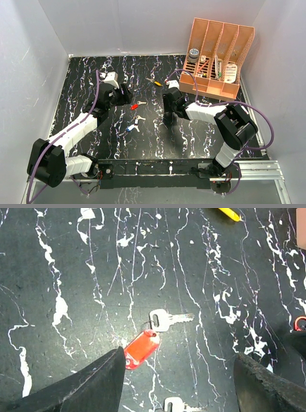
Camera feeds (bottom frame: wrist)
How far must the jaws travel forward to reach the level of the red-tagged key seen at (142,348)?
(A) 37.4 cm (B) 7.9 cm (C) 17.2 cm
(B)
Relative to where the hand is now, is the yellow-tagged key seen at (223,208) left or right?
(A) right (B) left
(A)
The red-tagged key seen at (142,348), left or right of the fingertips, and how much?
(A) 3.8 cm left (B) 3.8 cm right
(A)
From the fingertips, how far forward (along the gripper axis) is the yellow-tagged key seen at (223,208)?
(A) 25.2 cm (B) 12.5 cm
(A)
